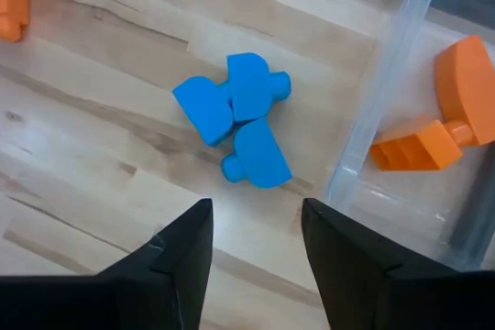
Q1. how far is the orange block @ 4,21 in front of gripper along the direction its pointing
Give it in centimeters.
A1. 24.1 cm.

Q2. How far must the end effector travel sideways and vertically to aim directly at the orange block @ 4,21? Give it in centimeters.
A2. Left: 25.1 cm, up: 8.5 cm.

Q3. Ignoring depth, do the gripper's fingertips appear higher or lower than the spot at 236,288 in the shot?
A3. Higher.

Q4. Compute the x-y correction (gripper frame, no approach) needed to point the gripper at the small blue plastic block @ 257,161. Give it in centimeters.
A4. Right: 0.9 cm, down: 4.1 cm.

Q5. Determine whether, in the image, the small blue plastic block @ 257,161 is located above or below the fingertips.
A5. Above.

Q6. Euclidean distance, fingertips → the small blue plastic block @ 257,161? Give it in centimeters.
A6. 17.2 cm.

